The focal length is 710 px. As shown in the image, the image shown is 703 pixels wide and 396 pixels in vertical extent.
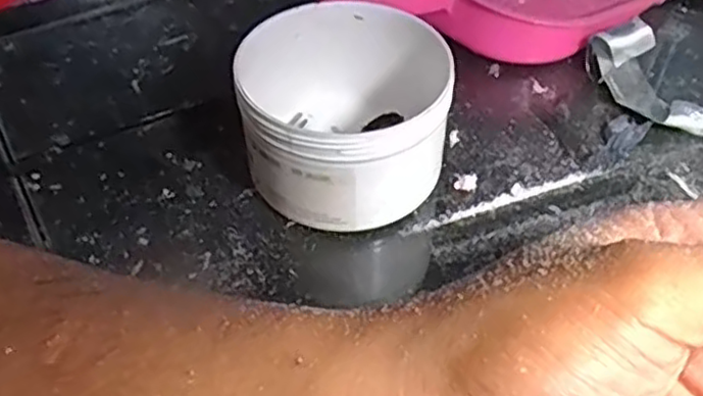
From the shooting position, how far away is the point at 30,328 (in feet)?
0.647

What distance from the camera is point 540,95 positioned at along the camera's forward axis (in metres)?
0.374

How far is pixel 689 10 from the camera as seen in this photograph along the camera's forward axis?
42.7cm

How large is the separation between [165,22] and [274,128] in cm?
17.4

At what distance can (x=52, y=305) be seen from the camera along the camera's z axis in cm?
20.0

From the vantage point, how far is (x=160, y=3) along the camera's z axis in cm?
42.5

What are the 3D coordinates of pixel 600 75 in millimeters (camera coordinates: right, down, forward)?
(132, -65, 373)

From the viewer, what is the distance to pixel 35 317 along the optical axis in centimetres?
19.8

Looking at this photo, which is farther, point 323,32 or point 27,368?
point 323,32

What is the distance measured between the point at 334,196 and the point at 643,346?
0.163 meters

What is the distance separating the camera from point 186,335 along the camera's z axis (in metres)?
0.181

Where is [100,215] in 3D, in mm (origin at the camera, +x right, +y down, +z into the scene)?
(-111, 8, 319)

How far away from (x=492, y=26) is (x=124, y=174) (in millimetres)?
209

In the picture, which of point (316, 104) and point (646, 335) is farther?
point (316, 104)

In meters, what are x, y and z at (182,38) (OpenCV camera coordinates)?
(-0.095, -0.090, 0.403)

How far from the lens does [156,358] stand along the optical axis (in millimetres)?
179

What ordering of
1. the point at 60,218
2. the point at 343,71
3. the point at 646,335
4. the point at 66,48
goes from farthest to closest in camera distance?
the point at 66,48, the point at 343,71, the point at 60,218, the point at 646,335

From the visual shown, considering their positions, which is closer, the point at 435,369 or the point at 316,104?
the point at 435,369

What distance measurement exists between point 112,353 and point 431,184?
0.568ft

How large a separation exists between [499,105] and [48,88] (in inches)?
9.36

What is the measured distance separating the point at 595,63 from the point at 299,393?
0.916 feet

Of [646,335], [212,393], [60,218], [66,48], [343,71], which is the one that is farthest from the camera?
[66,48]

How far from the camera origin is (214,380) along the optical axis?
17.4 cm
